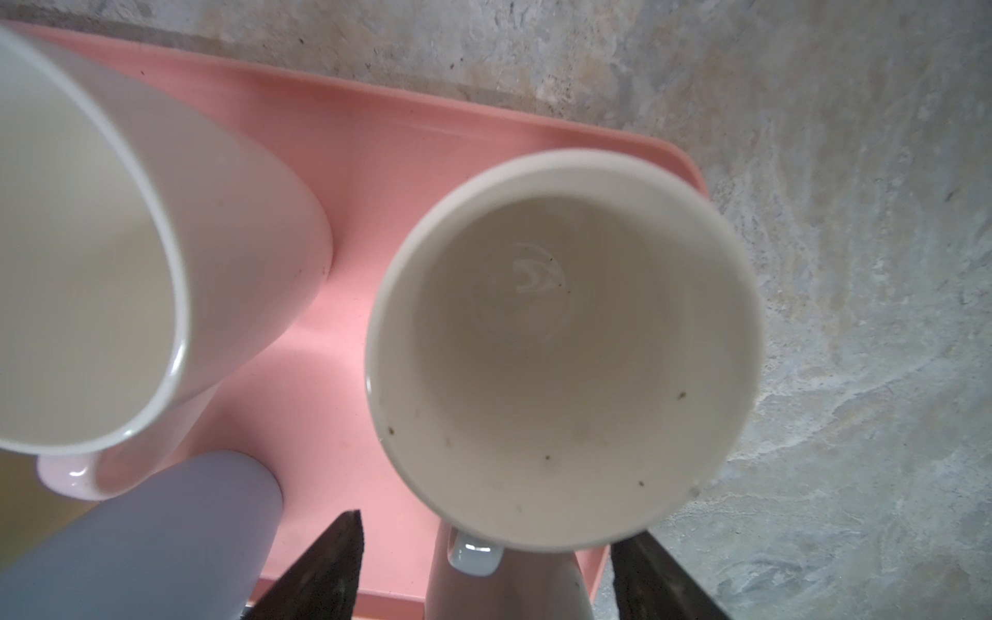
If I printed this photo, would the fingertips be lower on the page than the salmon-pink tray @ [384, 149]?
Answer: Yes
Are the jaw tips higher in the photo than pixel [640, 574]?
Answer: Yes
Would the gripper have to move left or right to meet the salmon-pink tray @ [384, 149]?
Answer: Left
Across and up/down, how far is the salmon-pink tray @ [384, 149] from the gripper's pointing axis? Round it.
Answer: Left by 4 centimetres, then up by 9 centimetres
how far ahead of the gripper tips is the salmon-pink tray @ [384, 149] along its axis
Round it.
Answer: Around 11 centimetres
